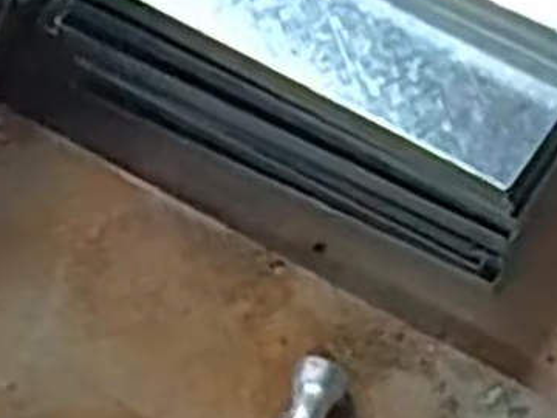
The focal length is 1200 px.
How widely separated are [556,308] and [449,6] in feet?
0.607

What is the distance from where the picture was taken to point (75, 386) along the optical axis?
66.8 centimetres

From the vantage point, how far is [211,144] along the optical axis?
0.747m

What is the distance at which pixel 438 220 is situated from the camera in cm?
66.0

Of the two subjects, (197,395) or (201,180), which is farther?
(201,180)

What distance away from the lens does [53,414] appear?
25.99 inches

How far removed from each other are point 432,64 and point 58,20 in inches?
9.00

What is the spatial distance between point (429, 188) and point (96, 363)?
8.18 inches

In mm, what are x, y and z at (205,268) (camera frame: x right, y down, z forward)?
(-42, 34, 694)

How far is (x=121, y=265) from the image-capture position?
699mm

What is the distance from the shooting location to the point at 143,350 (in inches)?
26.62

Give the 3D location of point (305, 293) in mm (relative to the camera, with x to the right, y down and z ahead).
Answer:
(15, 48, 679)

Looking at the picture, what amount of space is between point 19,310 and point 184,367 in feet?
0.324

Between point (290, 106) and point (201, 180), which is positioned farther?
point (201, 180)

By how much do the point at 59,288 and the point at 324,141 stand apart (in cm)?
17.1

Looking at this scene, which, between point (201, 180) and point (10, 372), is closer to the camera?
point (10, 372)

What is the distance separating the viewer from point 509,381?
646 mm

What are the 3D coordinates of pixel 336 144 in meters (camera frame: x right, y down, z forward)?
(0.033, -0.036, 0.682)

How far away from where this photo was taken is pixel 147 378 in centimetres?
66.8

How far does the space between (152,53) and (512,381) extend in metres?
0.285

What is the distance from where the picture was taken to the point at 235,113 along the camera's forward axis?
2.361 feet
